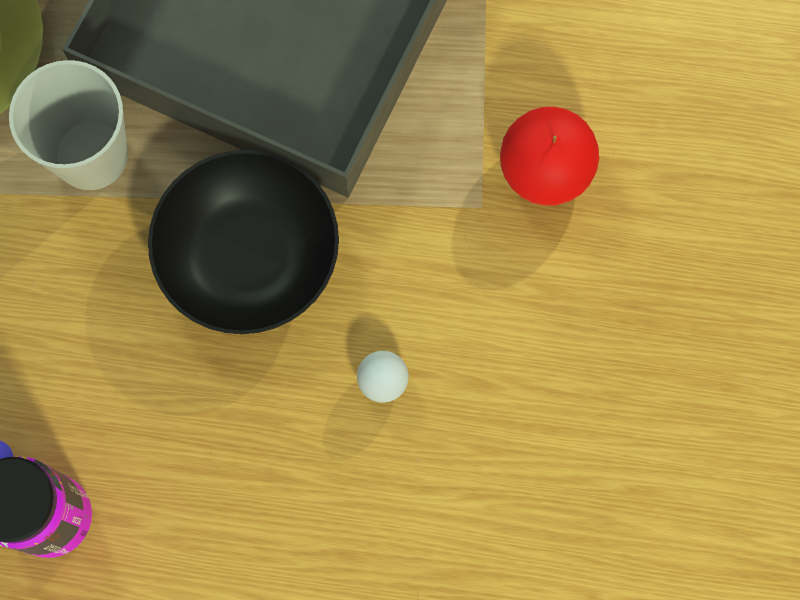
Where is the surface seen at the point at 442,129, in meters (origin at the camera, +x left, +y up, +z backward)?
(-0.034, 0.138, -1.265)

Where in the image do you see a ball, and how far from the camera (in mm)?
(382,376), 1180 mm

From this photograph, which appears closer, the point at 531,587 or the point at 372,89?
the point at 531,587

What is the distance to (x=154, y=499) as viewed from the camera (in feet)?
3.93

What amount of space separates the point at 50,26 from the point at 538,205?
42.7 centimetres

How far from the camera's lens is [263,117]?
4.147 feet

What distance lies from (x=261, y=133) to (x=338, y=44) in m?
0.10

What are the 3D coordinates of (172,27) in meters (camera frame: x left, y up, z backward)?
(0.187, 0.224, -1.282)

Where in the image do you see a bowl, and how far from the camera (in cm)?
(243, 242), 123.9 cm

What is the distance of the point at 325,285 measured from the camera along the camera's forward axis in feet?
3.92

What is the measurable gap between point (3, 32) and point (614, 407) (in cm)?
58.1

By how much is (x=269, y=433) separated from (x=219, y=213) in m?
0.18

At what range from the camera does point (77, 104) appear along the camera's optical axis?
123.4cm

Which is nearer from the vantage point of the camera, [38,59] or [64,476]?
[64,476]

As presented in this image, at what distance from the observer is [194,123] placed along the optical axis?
1251 mm

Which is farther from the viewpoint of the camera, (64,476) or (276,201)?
(276,201)

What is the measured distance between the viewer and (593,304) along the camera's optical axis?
4.045 feet

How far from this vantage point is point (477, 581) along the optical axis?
1184mm

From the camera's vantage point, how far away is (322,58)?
4.185 ft
